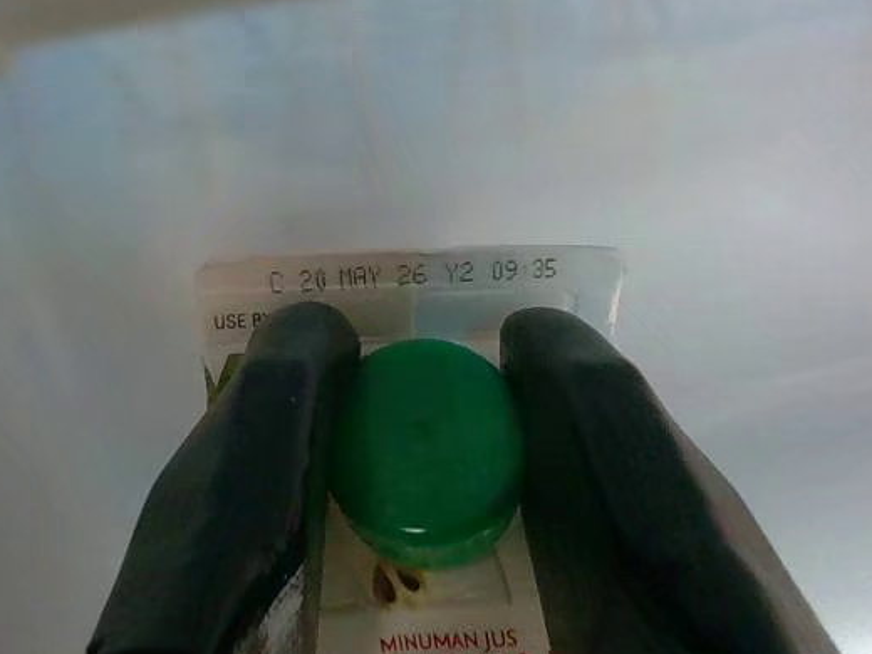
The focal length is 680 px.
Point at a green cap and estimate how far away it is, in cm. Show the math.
Pixel: (428, 441)
Opposite edges: (419, 567), (436, 341)
Apparent size = sqrt((436 - 419)^2 + (567 - 341)^2) = 227 px
Physical size ≈ 2.7 cm
Distance from the camera = focal length * physical size / apparent size = 680 * 2.7 / 227 = 8.1 cm
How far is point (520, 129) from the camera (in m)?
0.189
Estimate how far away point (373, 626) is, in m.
0.090
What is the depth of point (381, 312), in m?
0.107
